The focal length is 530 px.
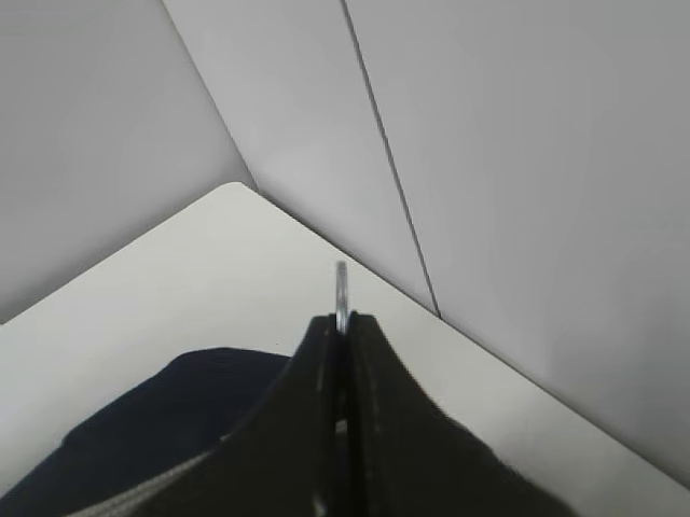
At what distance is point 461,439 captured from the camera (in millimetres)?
72

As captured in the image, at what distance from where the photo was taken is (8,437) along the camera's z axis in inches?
19.30

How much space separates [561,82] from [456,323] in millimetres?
246

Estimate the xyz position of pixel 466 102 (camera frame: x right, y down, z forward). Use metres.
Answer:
(0.055, -0.063, 0.247)

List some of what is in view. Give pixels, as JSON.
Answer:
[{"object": "ring", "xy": [342, 284]}]

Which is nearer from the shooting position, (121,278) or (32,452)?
(32,452)

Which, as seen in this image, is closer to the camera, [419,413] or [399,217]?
[419,413]

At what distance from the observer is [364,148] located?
369 millimetres

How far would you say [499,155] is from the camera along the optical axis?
0.249m

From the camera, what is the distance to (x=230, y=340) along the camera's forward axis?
0.487 meters

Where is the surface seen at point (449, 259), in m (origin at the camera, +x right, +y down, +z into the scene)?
(0.068, 0.014, 0.357)

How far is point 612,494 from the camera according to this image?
0.277m

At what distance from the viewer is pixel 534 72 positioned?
20.3cm

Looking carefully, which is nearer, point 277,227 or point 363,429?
point 363,429

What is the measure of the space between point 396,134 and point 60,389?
424 millimetres

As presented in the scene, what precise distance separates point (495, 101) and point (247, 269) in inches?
15.26

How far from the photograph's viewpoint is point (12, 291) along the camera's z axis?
0.675 m

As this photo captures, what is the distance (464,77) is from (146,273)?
20.15 inches
